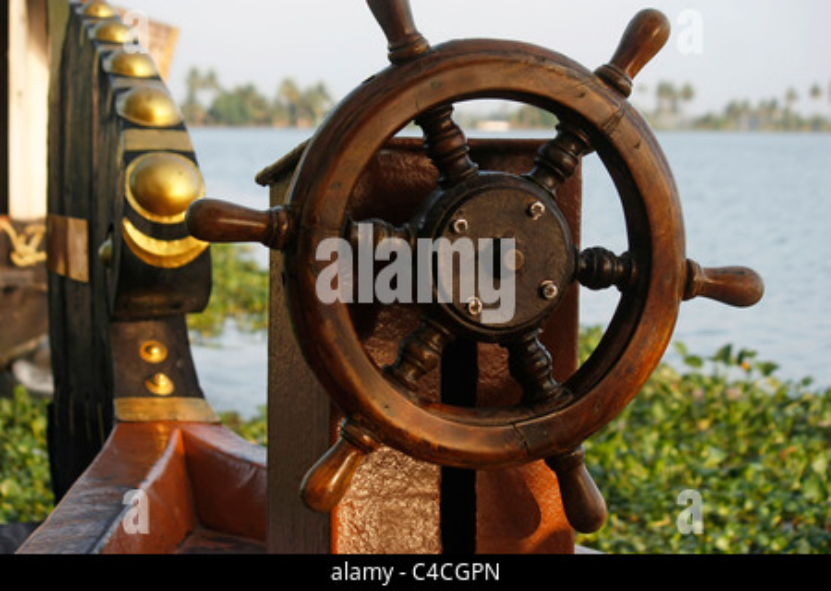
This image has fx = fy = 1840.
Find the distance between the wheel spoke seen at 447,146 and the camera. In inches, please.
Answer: ~72.3 inches
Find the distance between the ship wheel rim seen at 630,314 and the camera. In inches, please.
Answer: ~74.0 inches
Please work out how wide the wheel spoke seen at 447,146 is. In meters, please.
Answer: ~0.042 meters
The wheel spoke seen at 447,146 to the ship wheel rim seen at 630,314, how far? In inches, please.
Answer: ~10.1 inches
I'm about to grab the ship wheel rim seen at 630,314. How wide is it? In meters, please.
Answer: ~0.419 meters
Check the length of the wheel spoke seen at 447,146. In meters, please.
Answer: ~0.077 meters
